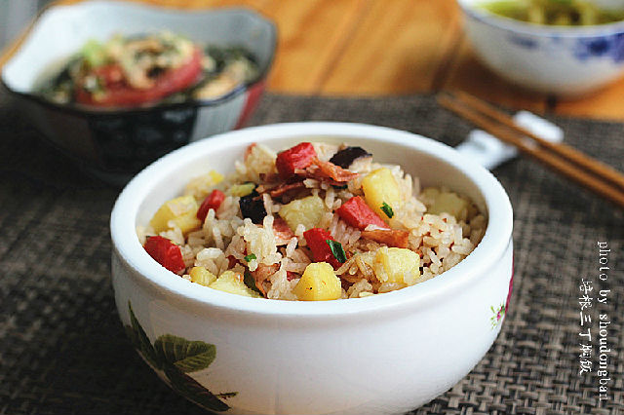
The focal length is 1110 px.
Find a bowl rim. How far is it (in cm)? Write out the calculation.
Position in the image: (309, 309)
Edge pixels: (110, 230), (511, 221)
Size in the image = sqrt((511 - 110)^2 + (230 - 221)^2) = 401 px
Real size ≈ 12.4 cm
Depth = focal length * real size / size in the image = 1110 * 12.4 / 401 = 34.3 cm
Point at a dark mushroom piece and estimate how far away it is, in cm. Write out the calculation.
Position in the image: (348, 156)
Edge pixels: (330, 161), (367, 151)
Size in the image = sqrt((367 - 330)^2 + (161 - 151)^2) = 38 px
Real size ≈ 1.3 cm
Depth = focal length * real size / size in the image = 1110 * 1.3 / 38 = 38.0 cm
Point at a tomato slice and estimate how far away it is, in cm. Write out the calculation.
Position in the image: (146, 94)
Edge pixels: (76, 100), (201, 71)
Size in the image = sqrt((201 - 76)^2 + (100 - 71)^2) = 128 px
Real size ≈ 6.0 cm
Depth = focal length * real size / size in the image = 1110 * 6.0 / 128 = 52.0 cm
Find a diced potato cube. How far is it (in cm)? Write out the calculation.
Position in the image: (381, 191)
Edge pixels: (375, 170), (389, 217)
Size in the image = sqrt((389 - 375)^2 + (217 - 170)^2) = 49 px
Real size ≈ 1.6 cm
Depth = focal length * real size / size in the image = 1110 * 1.6 / 49 = 36.2 cm
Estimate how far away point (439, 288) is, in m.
0.323
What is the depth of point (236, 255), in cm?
35.5
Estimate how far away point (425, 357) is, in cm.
33.1
